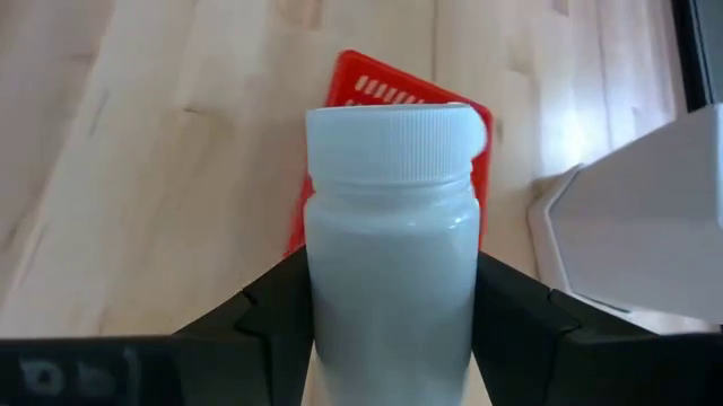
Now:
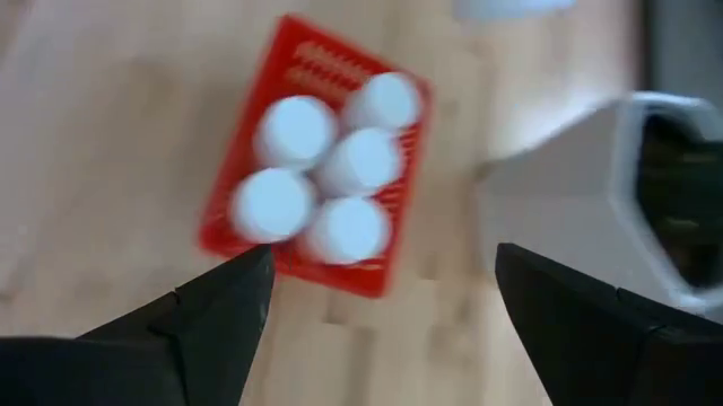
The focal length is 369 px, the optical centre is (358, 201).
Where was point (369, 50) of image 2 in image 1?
[417, 75]
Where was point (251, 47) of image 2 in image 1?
[303, 81]
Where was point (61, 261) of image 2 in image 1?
[135, 315]
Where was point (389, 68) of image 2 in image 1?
[451, 96]
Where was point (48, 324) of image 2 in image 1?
hidden
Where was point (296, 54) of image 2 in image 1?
[356, 87]
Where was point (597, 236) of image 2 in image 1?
[691, 260]
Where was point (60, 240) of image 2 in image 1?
[133, 294]
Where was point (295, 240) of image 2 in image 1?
hidden
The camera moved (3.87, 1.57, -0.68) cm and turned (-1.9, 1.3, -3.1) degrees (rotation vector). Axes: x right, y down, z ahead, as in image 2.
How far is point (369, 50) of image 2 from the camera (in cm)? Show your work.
Same point in image 1: (417, 75)
Lens distortion: small
With the camera's turn undone = (417, 75) rotated by (1.9, -1.3, 3.1) degrees = (416, 65)
Parallax in x = 416 − 369 = 47 px
Pixels from centre = 416 − 358 = 58 px
Depth = (focal length × move right − pixels from centre × move ahead) / parallax = (369 × 3.87 − 58 × (-0.68)) / 47 = (1428.03 − (-39.44)) / 47 = 1467.47 / 47 = 31.2 cm
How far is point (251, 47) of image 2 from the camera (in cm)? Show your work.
Same point in image 1: (303, 81)
Lens distortion: small
With the camera's turn undone = (303, 81) rotated by (1.9, -1.3, 3.1) degrees = (301, 64)
Parallax in x = 301 − 251 = 50 px
Pixels from centre = 301 − 358 = -57 px
Depth = (focal length × move right − pixels from centre × move ahead) / parallax = (369 × 3.87 − (-57) × (-0.68)) / 50 = (1428.03 − 38.76) / 50 = 1389.27 / 50 = 27.8 cm
